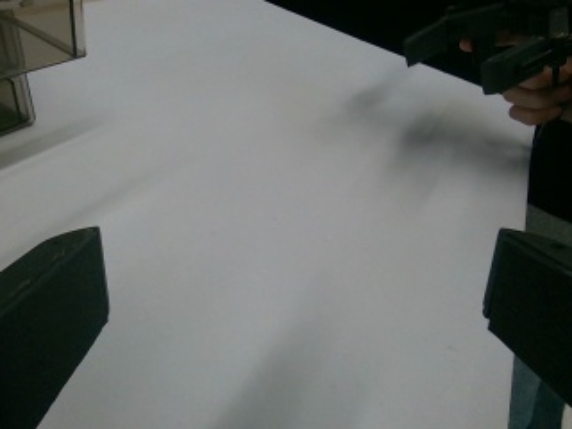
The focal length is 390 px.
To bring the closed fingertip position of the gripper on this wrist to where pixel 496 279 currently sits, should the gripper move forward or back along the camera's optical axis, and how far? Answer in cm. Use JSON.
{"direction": "back", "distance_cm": 2.8}

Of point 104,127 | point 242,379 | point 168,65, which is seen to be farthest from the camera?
point 168,65

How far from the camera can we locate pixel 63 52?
0.181 m

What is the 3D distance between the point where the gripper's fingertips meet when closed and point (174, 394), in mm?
93

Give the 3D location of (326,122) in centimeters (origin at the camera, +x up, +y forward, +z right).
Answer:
(8.4, 35.6, 3.6)

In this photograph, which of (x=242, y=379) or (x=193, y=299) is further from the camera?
(x=193, y=299)

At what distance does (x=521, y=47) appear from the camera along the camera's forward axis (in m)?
0.255

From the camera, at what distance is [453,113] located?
17.39 inches

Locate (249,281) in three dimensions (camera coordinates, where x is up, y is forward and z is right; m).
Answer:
(-0.036, 0.208, -0.020)

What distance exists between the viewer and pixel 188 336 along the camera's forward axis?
0.579ft

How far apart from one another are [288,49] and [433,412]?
1.343 feet

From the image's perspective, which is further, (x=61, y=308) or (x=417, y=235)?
(x=417, y=235)

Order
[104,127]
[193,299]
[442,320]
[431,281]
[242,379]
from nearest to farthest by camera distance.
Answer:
[242,379]
[193,299]
[442,320]
[431,281]
[104,127]

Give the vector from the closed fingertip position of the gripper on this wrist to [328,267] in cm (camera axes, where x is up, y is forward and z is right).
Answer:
(-2.3, 11.6, 2.2)

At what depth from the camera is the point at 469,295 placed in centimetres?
24.3

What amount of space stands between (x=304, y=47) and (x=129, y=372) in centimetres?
43.1

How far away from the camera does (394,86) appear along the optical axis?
0.458 m

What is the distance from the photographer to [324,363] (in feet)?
0.607

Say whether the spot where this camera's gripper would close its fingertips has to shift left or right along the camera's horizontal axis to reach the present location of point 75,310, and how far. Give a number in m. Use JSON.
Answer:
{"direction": "left", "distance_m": 0.043}

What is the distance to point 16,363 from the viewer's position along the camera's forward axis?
0.186 ft

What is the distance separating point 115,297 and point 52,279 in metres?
0.126

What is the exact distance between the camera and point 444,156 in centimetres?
36.6

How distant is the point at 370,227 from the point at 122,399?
0.592 ft

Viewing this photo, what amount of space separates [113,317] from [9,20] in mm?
133

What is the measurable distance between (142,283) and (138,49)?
277 millimetres

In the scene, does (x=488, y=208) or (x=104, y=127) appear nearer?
(x=104, y=127)

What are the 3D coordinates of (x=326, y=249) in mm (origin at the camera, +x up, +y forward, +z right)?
(-21, 240, 24)
